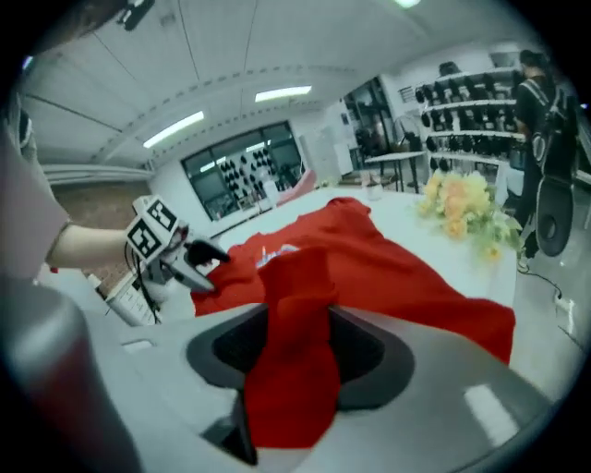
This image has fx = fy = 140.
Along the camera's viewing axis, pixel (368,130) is 425.1 centimeters out.
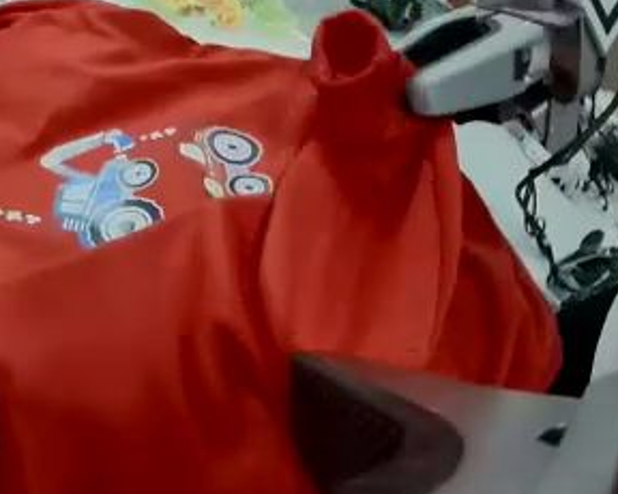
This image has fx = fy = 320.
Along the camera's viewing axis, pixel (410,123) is 21.0 centimeters out.
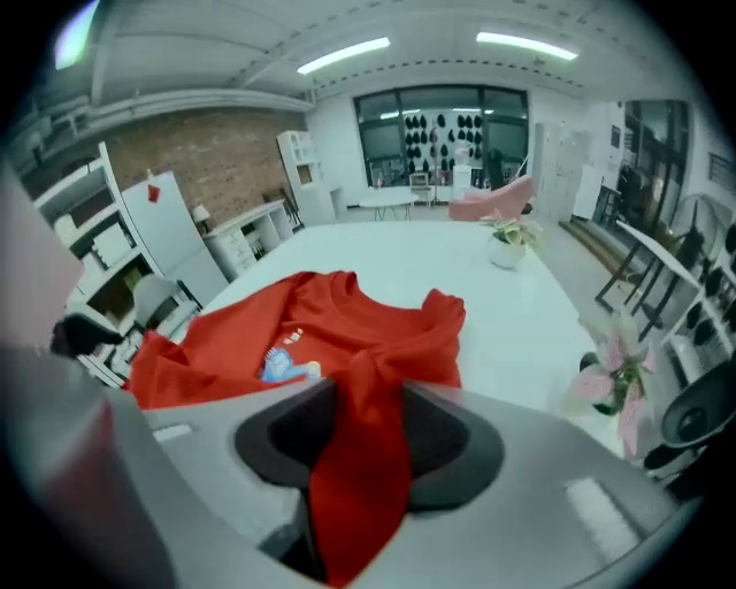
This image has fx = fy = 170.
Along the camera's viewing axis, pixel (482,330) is 16.2 centimeters out.
